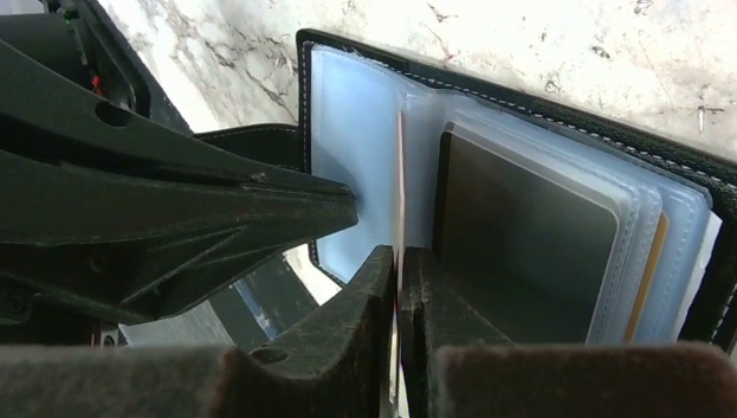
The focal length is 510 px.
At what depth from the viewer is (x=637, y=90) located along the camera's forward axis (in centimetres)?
10.1

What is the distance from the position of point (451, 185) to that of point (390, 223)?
0.038 m

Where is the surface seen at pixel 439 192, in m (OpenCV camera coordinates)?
(0.020, -0.005, 0.143)

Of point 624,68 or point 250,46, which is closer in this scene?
point 624,68

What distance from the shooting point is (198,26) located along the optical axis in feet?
0.863

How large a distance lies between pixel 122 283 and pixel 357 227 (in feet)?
0.252

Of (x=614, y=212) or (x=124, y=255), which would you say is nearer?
(x=614, y=212)

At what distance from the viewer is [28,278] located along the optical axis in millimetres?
137

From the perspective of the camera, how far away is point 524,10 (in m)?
0.117

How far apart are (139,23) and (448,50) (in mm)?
261

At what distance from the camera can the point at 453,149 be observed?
13.3 cm

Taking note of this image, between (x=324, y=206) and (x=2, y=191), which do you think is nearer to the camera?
(x=2, y=191)

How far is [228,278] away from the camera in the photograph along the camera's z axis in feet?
0.618

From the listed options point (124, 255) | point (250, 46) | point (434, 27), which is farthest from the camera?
point (250, 46)

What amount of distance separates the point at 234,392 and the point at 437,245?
118 mm

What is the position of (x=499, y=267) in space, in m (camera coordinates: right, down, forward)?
(0.034, 0.015, 0.131)

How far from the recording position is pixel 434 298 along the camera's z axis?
10.0cm

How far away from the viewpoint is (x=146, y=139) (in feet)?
0.495

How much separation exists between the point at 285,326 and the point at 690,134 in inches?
9.37

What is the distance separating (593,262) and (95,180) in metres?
0.122

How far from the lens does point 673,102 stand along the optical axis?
0.096m

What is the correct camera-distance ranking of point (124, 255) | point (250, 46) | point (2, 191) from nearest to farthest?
1. point (2, 191)
2. point (124, 255)
3. point (250, 46)

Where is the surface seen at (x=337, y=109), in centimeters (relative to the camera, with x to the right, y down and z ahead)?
(-1.0, -3.4, 17.7)
